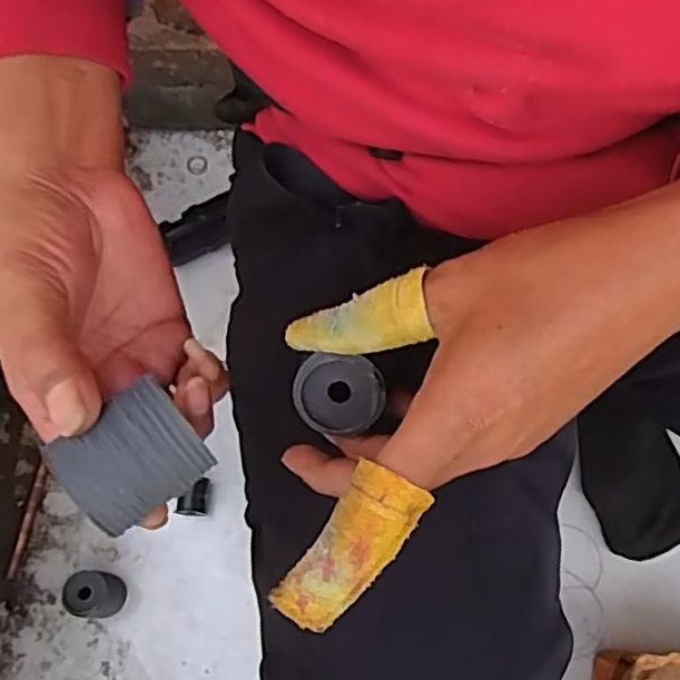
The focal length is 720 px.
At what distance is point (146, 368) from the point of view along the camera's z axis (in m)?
0.356

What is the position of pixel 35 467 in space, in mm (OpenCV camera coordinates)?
(-318, 139, 760)

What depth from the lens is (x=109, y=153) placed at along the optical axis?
14.42 inches

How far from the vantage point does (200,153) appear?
2.950 feet

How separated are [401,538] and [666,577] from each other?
0.527 m

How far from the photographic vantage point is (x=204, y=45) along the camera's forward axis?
824mm

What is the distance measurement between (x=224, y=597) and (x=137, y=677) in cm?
11.3

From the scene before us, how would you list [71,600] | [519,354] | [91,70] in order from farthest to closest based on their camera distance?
1. [71,600]
2. [91,70]
3. [519,354]

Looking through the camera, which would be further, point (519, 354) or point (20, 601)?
point (20, 601)

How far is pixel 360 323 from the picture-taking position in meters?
0.308

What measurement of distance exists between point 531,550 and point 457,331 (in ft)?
0.547

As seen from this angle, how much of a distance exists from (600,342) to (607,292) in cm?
1.9

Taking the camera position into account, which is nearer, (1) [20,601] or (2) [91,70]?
(2) [91,70]

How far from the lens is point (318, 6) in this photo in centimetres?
29.0

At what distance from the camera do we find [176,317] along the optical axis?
0.369 m

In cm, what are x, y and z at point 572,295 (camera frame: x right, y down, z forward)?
(8.4, -1.4, 25.9)

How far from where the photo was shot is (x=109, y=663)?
681 mm

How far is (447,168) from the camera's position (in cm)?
37.2

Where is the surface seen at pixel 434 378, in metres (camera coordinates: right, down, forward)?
(0.036, 0.016, 0.271)

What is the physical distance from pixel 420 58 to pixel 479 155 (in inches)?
2.81

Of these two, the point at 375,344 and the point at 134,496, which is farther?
the point at 375,344

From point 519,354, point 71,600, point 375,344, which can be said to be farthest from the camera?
point 71,600

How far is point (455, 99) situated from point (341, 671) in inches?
10.62
